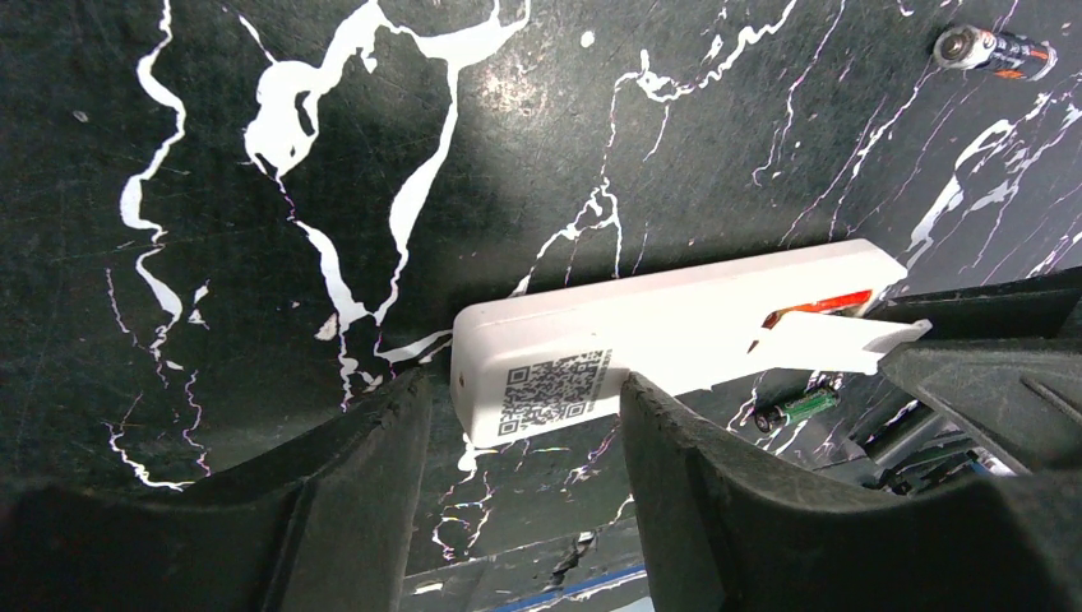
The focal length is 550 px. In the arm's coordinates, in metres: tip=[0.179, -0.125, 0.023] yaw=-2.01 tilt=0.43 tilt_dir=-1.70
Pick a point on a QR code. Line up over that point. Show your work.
QR code: pixel (554, 388)
Spot straight below the gripper: (522, 376)
Error right in the image ≈ 0.003 m
Error up in the image ≈ 0.007 m (as if seen from straight overhead; perspective puts the point's pixel below the landing spot)
Image right, in the arm's axes = (cos(yaw), sin(yaw)) = (cos(-2.01), sin(-2.01)) = (-0.425, -0.905)
Image up, in the arm's axes = (-sin(yaw), cos(yaw)) = (0.905, -0.425)
Move = error right × image right + error up × image up = 0.003 × (-0.425, -0.905) + 0.007 × (0.905, -0.425) = (0.005, -0.006) m
New position = tip + move = (0.179, -0.125) + (0.005, -0.006) = (0.184, -0.131) m
Distance to move = √(0.005² + (-0.006)²) = 0.008 m
Lined up before the move (within 0.02 m)? 0.008 < 0.02, so yes
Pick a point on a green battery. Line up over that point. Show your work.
Green battery: pixel (805, 407)
Spot straight below the gripper: (522, 376)
Error right in the image ≈ 0.144 m
Error up in the image ≈ -0.092 m
Image right, in the arm's axes = (cos(yaw), sin(yaw)) = (cos(-2.01), sin(-2.01)) = (-0.425, -0.905)
Image up, in the arm's axes = (-sin(yaw), cos(yaw)) = (0.905, -0.425)
Move = error right × image right + error up × image up = 0.144 × (-0.425, -0.905) + (-0.092) × (0.905, -0.425) = (-0.144, -0.091) m
New position = tip + move = (0.179, -0.125) + (-0.144, -0.091) = (0.035, -0.216) m
Distance to move = √((-0.144)² + (-0.091)²) = 0.170 m
Lined up before the move (within 0.02 m)? 0.170 ≥ 0.02, so no
